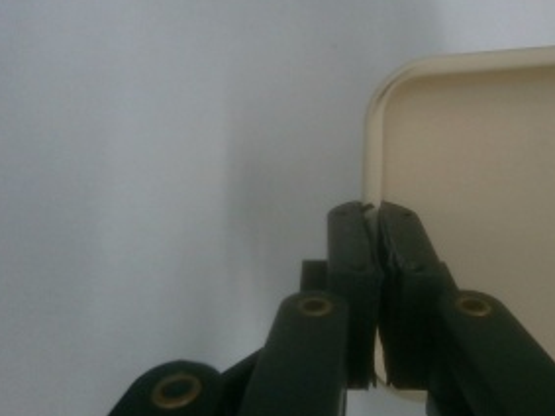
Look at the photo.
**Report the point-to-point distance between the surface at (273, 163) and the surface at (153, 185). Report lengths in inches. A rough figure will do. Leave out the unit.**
2

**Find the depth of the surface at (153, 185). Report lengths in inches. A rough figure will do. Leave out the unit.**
6

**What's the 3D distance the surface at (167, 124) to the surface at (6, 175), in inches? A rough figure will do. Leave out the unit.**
2

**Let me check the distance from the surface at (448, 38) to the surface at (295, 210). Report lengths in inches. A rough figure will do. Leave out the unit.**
5

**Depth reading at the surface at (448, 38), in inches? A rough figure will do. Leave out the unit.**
8

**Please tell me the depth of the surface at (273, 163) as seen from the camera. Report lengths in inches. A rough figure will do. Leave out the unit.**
7

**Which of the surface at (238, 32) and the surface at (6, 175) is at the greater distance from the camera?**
surface at (238, 32)

